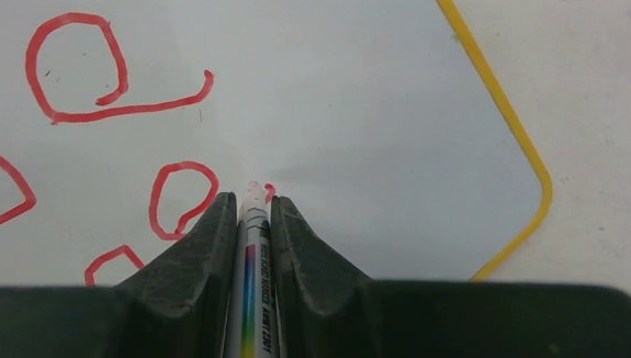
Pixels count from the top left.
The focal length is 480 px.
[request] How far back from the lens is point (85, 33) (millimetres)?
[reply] 155 millimetres
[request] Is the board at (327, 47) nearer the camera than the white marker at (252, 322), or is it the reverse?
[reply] The white marker
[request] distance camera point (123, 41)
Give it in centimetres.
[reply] 16.1 centimetres
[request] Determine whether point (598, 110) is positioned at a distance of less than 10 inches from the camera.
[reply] Nope
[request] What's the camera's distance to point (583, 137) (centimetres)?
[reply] 30.7 centimetres
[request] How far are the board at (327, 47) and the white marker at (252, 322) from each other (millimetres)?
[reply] 129 millimetres
